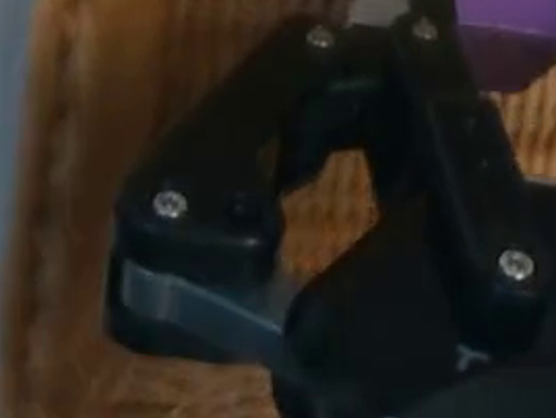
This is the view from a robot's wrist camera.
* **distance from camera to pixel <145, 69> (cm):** 29.1
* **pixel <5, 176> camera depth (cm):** 32.9
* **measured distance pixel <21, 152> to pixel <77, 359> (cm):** 5.8
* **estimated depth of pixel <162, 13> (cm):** 30.0
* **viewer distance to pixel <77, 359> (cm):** 29.5
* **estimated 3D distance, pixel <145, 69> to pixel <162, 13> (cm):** 1.7
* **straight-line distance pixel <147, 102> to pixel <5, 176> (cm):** 5.3
